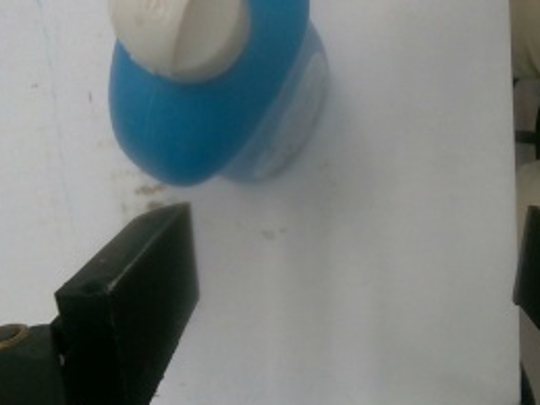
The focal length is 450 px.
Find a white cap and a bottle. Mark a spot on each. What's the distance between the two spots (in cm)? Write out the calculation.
White cap: at (177, 5), depth: about 9.9 cm
Bottle: at (219, 71), depth: about 11.9 cm
Offset in the image plane: about 1.0 cm
Depth offset = 11.9 - 9.9 = 2.0 cm
Total distance = sqrt(offset in the image plane^2 + depth offset^2) = sqrt(1.0^2 + 2.0^2) = 2.2 cm
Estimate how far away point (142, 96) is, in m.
0.13
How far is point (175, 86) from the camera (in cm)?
12.4
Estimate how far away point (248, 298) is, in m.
0.31
